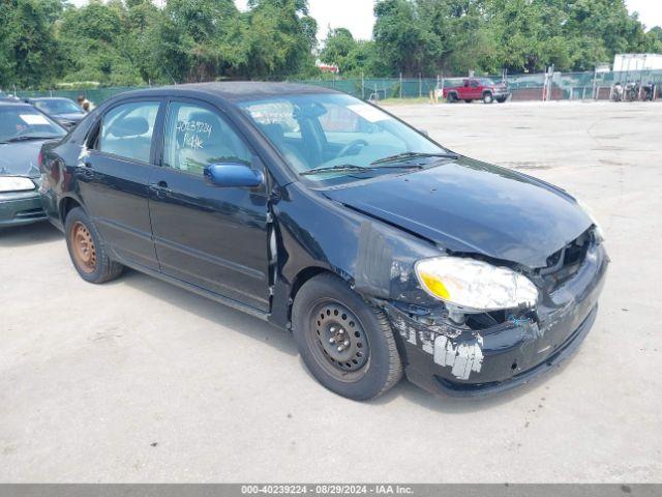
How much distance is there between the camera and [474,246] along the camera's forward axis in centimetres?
277

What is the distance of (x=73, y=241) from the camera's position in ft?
17.2

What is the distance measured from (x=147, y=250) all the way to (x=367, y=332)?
214 cm

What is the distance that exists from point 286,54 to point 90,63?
1774 centimetres

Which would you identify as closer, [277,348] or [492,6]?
[277,348]

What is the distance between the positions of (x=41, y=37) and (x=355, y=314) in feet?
148

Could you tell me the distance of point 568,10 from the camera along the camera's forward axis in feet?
229

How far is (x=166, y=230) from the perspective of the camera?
13.2 feet

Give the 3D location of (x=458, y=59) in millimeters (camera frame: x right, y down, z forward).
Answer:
(12087, -17862, 54062)

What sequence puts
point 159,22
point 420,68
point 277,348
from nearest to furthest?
point 277,348 → point 159,22 → point 420,68

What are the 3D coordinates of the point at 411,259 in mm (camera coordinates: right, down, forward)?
(386, 52, 2748)

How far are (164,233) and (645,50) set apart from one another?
294 ft

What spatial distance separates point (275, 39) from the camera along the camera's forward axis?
142ft

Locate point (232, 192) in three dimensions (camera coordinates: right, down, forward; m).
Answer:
(-0.61, -0.35, 3.51)

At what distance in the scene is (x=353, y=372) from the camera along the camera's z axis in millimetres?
3133

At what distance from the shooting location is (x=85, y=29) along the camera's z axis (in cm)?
5222

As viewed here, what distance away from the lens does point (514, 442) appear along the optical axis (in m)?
2.78

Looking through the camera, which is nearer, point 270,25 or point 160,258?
point 160,258

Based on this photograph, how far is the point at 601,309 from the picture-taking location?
4195mm

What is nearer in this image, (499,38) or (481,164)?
(481,164)

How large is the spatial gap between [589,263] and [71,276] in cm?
446

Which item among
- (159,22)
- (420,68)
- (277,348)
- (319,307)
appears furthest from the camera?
(420,68)

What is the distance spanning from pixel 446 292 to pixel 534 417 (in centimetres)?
90
